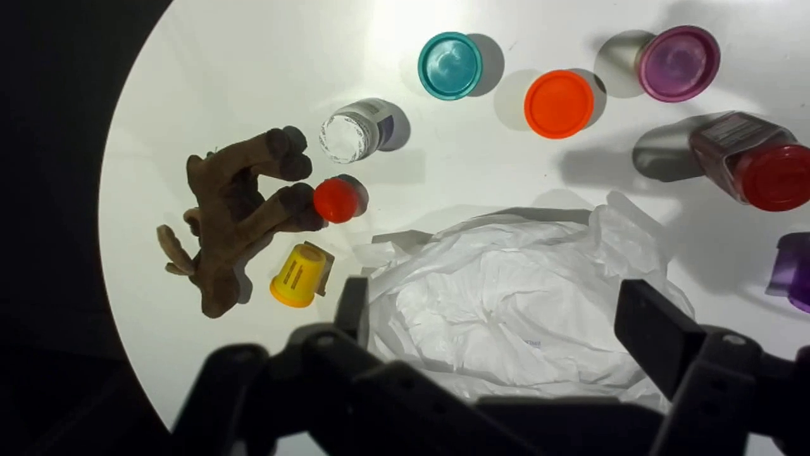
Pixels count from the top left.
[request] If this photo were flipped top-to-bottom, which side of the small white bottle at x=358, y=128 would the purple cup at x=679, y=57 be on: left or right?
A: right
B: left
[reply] A
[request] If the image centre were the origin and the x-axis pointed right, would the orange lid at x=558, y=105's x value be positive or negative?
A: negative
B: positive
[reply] B
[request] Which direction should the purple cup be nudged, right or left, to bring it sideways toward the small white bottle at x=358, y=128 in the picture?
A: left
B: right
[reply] A
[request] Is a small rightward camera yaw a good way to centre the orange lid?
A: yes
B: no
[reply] A
